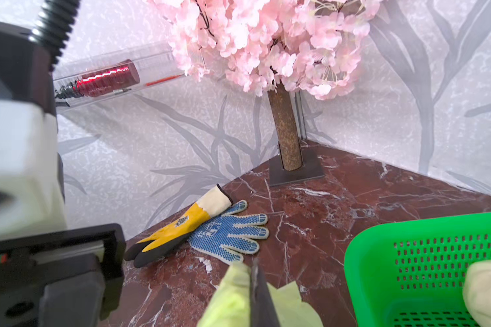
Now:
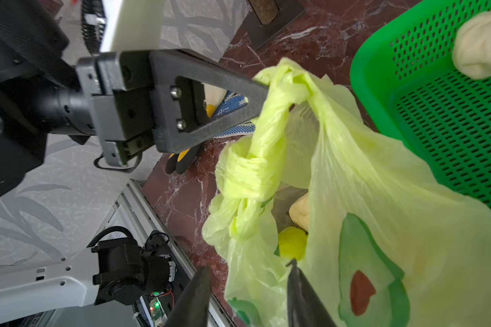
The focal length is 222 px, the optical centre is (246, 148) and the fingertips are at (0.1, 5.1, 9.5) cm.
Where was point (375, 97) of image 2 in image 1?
[366, 299]
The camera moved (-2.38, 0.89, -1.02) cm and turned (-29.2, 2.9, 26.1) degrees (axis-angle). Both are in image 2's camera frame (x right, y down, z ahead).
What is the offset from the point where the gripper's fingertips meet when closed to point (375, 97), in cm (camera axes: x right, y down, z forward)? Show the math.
Same point in image 1: (366, 299)
Lens distortion: small, but non-square pixels can throw off triangulation
Depth by eye ≈ 26.8 cm
Right of the camera ≈ 15.6 cm
Down from the camera ≈ -5.8 cm
Offset = (right, down, depth) - fingertips = (15.6, -5.8, 26.8) - (0.1, 5.1, 9.5) = (15.5, -10.9, 17.3) cm
Is that point where the fingertips would close? no
